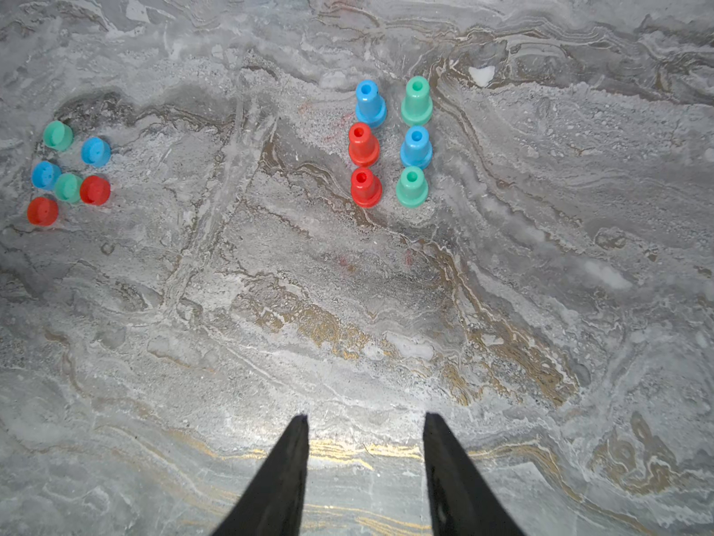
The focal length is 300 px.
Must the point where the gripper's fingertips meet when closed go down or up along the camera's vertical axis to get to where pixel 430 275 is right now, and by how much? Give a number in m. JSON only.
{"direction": "up", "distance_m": 0.043}

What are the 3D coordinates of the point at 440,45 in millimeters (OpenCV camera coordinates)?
(74, -182, 257)

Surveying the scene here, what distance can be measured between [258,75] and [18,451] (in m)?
0.39

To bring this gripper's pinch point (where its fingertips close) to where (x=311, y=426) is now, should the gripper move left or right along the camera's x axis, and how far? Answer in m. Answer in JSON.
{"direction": "left", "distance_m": 0.041}

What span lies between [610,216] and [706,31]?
0.16m

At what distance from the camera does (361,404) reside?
0.789 ft

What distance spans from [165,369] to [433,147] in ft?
0.96

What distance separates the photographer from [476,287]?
0.23 metres

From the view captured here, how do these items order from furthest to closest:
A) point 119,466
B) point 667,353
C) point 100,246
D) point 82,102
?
point 82,102
point 100,246
point 119,466
point 667,353

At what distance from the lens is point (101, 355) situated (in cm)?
28.4

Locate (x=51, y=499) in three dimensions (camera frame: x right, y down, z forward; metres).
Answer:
(-0.268, 0.190, 0.279)

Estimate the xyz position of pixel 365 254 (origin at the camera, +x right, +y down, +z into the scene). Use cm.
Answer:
(0.8, -1.1, 25.1)

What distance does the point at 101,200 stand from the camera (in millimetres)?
296

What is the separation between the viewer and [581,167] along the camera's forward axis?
0.23m

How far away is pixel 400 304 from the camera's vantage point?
0.795 feet

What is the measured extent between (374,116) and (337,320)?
0.16m

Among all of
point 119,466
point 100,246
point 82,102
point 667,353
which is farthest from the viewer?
point 82,102

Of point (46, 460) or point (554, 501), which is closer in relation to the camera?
point (554, 501)

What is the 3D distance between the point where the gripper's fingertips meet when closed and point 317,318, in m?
0.16

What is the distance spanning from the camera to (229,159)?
0.925 feet

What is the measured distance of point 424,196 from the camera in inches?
9.24

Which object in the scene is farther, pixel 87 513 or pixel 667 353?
pixel 87 513

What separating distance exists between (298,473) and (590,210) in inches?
10.18

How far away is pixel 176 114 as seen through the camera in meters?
0.30

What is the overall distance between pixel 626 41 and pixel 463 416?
1.009ft

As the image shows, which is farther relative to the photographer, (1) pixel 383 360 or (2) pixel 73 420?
(2) pixel 73 420

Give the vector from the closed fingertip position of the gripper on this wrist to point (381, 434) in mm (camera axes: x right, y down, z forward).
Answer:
(15, 72, 140)
